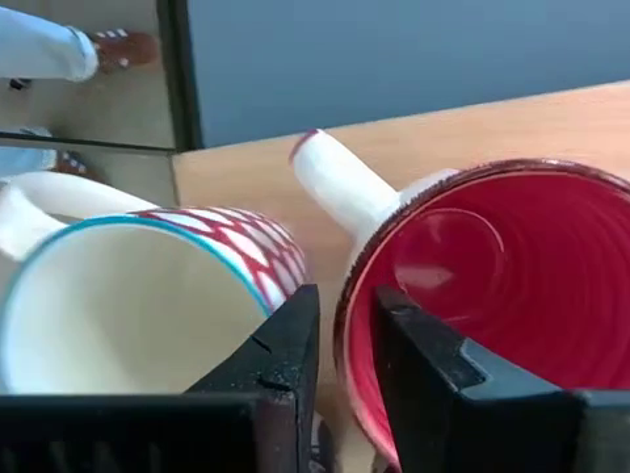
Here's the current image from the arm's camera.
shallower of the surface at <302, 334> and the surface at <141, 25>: The surface at <302, 334>.
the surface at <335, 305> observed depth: 8.6 inches.
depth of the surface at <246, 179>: 8.6 inches.
